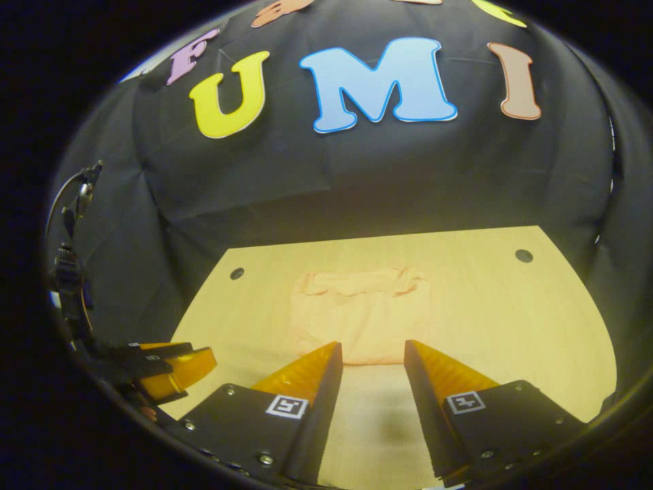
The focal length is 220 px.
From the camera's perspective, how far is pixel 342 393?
0.298 m

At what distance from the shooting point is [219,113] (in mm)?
532

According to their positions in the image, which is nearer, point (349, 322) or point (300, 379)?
point (300, 379)

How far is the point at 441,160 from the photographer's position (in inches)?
18.26

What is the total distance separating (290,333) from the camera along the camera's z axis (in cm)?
43.9

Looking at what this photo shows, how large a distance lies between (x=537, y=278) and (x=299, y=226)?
28.02 inches

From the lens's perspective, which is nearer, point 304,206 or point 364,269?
point 364,269

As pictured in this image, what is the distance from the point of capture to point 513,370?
20.9 centimetres

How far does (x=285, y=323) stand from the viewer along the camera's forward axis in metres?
0.466

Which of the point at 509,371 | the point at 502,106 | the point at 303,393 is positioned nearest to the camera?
the point at 303,393

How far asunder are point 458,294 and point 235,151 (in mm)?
774

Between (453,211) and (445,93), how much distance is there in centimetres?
38.8

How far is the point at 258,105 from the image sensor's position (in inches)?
19.71

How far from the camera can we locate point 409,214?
58.9 cm

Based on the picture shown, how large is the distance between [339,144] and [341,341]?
523mm

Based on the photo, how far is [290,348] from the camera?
0.405m

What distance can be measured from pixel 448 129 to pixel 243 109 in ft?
1.936

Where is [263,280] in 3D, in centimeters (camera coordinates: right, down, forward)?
(-19.0, 11.4, 62.3)

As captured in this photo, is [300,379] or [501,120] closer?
[300,379]

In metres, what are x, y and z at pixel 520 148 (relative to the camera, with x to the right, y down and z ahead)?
(0.500, -0.315, 0.357)

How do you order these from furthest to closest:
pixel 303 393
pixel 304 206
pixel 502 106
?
pixel 304 206, pixel 502 106, pixel 303 393

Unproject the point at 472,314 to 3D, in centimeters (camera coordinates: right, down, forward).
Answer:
(28.7, 16.0, 34.6)

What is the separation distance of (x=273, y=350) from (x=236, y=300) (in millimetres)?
230
